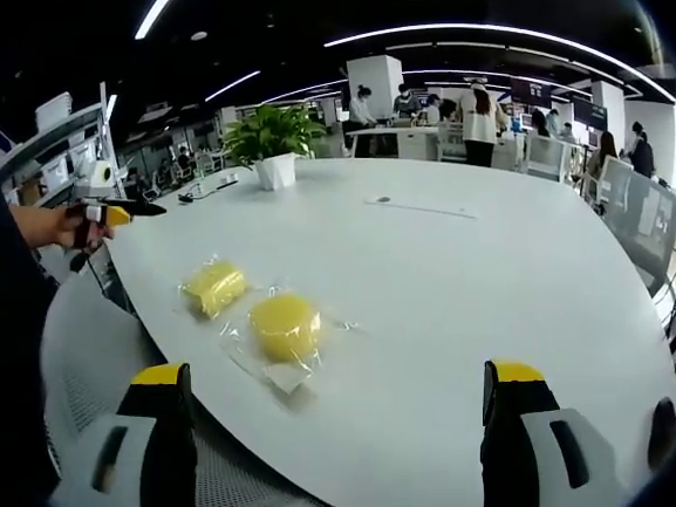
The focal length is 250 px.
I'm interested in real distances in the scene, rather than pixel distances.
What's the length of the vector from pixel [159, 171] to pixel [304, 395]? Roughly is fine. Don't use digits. six hundred seventy-four centimetres
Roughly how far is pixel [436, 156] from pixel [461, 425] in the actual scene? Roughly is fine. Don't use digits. three hundred thirty-eight centimetres
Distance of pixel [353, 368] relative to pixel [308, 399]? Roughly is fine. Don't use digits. six centimetres
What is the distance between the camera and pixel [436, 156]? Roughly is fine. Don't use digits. two hundred ninety-six centimetres
